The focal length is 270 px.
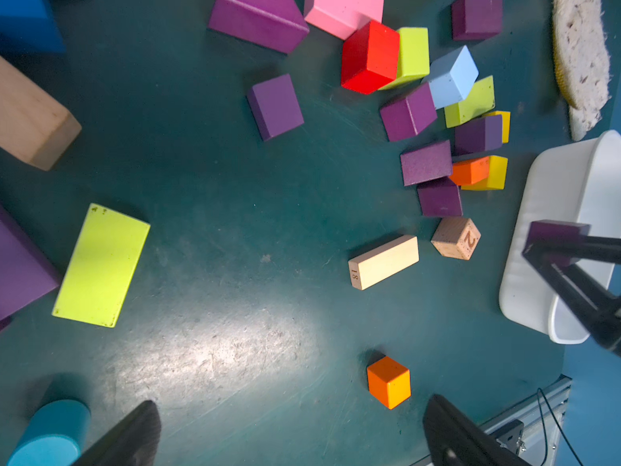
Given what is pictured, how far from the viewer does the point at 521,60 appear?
0.347 metres

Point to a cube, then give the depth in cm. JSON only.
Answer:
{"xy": [277, 105], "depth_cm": 18.0}

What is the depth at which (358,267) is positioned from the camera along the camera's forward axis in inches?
9.21

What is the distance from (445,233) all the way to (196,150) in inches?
9.87

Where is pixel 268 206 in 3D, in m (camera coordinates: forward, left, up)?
(0.199, 0.032, 0.018)

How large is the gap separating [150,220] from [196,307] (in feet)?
0.203

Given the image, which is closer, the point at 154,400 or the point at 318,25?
the point at 154,400

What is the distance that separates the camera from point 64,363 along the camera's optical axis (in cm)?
14.1

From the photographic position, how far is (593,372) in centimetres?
55.8

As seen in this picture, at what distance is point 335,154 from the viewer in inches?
8.89

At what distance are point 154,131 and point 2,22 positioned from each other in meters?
0.065

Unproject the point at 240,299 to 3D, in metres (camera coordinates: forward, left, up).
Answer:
(0.194, 0.053, -0.048)

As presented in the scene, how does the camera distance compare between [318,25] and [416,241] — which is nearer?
[318,25]

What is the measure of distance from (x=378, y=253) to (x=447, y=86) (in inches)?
5.82

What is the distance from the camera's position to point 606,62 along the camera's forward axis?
0.439 m

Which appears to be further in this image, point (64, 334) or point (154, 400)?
point (154, 400)

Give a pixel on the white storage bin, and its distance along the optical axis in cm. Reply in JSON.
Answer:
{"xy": [583, 187], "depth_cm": 32.6}

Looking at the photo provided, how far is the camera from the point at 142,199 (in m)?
0.156

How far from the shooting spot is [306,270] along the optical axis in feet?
0.727
